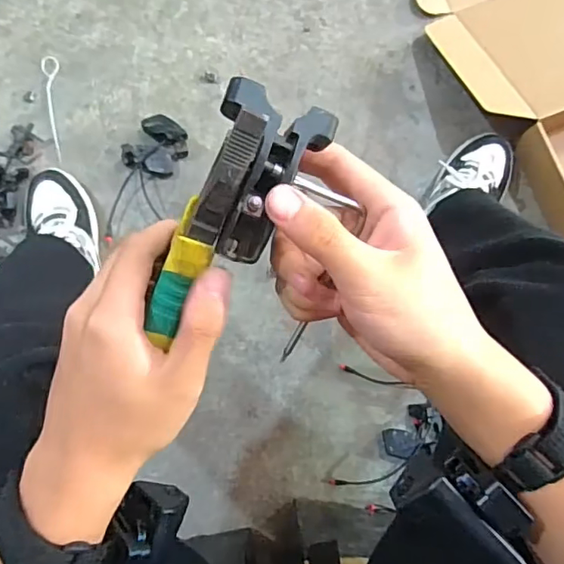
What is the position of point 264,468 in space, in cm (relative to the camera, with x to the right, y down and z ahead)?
(-2.7, 28.1, 79.2)

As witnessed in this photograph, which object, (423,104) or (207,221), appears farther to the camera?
(423,104)

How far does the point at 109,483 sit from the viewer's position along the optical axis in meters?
0.26

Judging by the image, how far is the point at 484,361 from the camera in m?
0.24

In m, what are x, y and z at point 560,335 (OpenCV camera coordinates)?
(0.173, 0.034, 0.329)

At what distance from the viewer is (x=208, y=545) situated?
88.0cm

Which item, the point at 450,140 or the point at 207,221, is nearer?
the point at 207,221

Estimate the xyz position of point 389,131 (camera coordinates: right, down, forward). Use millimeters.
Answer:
(179, -248, 884)

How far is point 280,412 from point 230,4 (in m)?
0.69

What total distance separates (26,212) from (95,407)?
25.95 inches

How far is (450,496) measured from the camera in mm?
251

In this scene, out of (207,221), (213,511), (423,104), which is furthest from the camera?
(423,104)

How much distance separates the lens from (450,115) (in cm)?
90.9

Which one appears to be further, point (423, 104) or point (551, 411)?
point (423, 104)

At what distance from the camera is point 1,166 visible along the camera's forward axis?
841 mm

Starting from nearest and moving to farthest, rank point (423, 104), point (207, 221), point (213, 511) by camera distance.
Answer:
point (207, 221)
point (213, 511)
point (423, 104)

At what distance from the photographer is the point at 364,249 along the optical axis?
228 millimetres

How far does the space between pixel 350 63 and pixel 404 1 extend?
0.472ft

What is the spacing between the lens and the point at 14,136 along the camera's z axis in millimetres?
860

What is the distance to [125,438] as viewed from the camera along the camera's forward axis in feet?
0.83

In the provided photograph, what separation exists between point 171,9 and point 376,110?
1.268 feet

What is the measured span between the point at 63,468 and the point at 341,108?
2.496ft

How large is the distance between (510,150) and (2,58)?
0.85 meters
